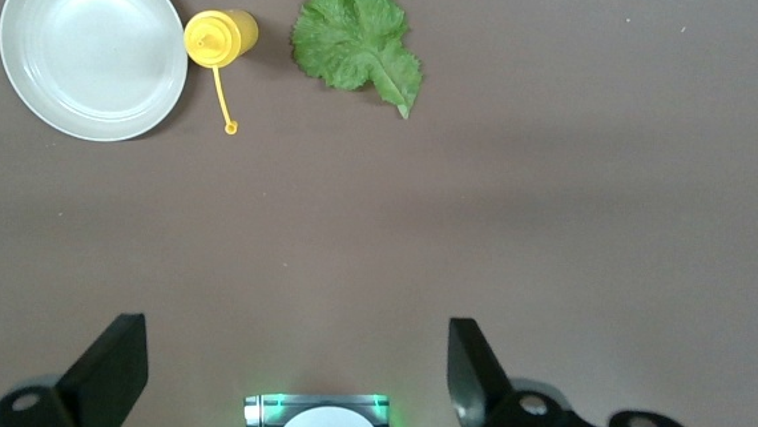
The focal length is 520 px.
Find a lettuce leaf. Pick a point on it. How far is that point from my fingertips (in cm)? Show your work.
Where the fingertips would meet: pixel (301, 329), depth ≈ 16.4 cm
Lettuce leaf: pixel (357, 49), depth ≈ 55.6 cm
Forward = object depth − fingertip depth = 55.6 − 16.4 = 39.2 cm
Right of the fingertips ≈ 3.4 cm
Down from the fingertips ≈ -15.9 cm
Straight-line distance = √(forward² + right² + down²) = √(39.2² + 3.4² + (-15.9)²) = 42.4 cm
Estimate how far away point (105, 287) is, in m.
0.643
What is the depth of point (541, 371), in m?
0.686
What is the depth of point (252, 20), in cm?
53.4
